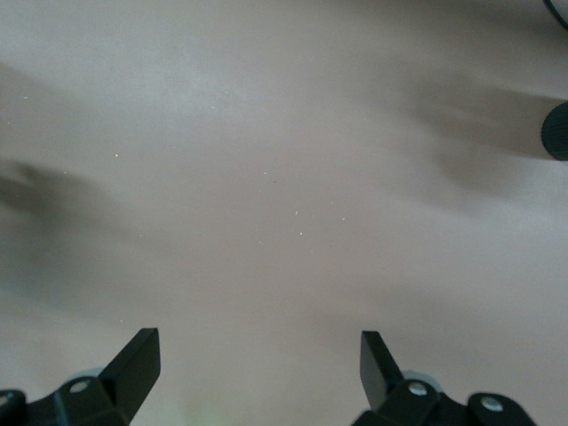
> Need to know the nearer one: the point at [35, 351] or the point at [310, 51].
The point at [310, 51].
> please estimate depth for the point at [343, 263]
About 60.4 cm.
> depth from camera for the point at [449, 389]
About 62.1 cm.
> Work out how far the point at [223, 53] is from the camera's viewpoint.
About 57.2 cm.
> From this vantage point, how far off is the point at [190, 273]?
About 62.5 cm.
